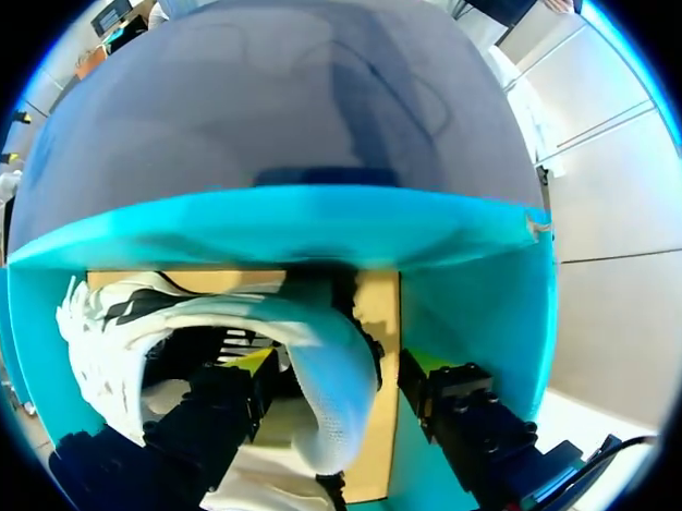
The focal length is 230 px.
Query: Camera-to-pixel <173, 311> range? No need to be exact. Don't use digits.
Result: three inches
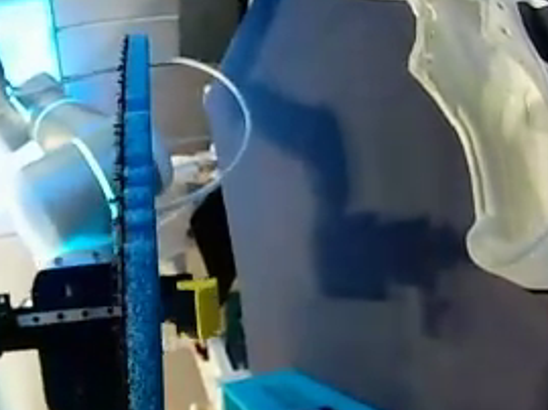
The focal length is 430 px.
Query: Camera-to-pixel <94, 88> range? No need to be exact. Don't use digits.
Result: eighty-three inches
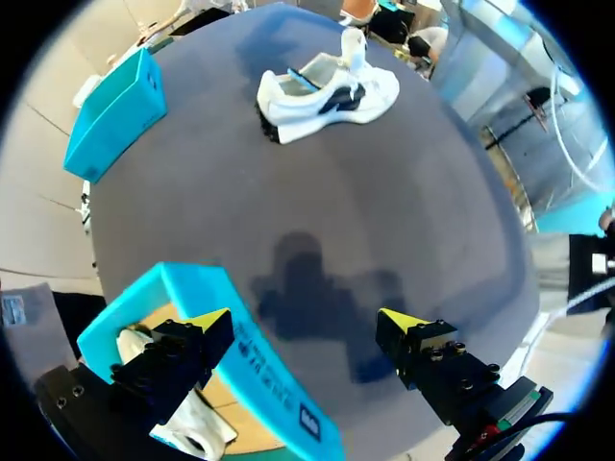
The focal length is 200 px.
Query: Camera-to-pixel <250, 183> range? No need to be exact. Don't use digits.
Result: twelve inches
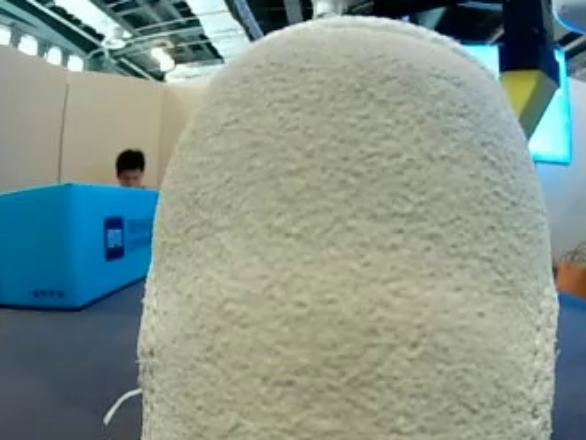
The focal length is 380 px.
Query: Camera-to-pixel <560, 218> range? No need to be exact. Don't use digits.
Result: seventy-four inches
